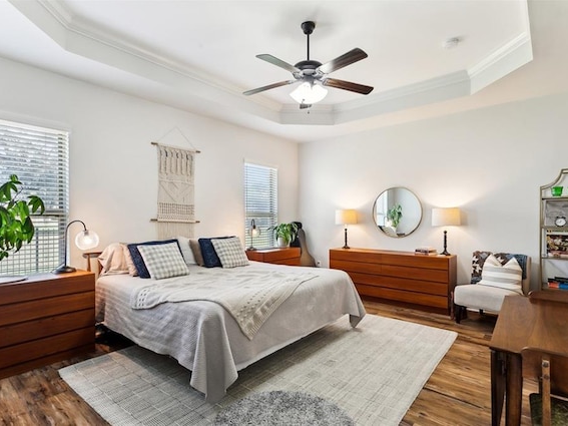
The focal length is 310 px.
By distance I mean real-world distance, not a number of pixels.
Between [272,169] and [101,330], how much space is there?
3603 millimetres

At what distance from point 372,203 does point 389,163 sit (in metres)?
0.71

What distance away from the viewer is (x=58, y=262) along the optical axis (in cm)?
322

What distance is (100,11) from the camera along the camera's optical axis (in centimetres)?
256

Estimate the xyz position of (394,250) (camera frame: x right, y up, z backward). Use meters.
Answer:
(1.77, -0.60, -4.95)

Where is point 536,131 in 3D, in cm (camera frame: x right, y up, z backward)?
(311, 100, -378)

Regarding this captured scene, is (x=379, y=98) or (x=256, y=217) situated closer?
(x=379, y=98)

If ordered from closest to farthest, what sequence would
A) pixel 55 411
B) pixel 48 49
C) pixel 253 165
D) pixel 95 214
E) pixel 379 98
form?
pixel 55 411
pixel 48 49
pixel 95 214
pixel 379 98
pixel 253 165

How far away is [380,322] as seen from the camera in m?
3.70

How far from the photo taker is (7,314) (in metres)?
2.44

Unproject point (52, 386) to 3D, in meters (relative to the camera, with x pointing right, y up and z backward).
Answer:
(-1.72, -1.29, -2.30)

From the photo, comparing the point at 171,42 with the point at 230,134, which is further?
the point at 230,134

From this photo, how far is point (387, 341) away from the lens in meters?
3.11

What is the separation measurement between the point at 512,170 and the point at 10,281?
547 cm

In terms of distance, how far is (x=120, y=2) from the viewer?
96.4 inches

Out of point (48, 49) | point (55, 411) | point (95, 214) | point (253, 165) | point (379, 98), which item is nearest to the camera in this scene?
point (55, 411)

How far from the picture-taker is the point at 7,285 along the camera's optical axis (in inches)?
96.7

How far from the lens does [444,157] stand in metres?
4.50

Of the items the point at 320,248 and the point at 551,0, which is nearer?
the point at 551,0

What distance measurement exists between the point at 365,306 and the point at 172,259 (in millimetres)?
2795

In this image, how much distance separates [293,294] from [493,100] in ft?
11.6

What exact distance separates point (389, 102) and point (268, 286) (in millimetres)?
3184

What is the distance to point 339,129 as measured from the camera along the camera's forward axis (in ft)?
17.0
